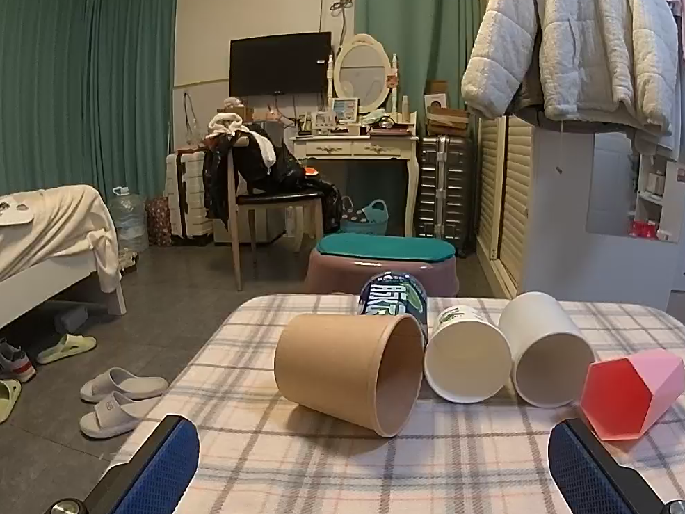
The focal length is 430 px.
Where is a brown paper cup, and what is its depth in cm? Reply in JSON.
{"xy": [347, 367], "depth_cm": 28.1}
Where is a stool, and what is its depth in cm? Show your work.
Position in the image: (343, 260)
Endpoints: (308, 262), (455, 266)
Size in the image = √((455 − 308)² + (266 − 262)²) = 147 px
True size ≈ 31.4 cm
Depth = focal length × true size / size in the image = 430 × 31.4 / 147 = 91.9 cm
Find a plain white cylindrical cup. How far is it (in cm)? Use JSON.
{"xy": [466, 364], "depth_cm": 33.6}
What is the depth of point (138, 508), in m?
0.073
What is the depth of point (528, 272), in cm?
134.0
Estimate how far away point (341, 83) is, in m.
2.557
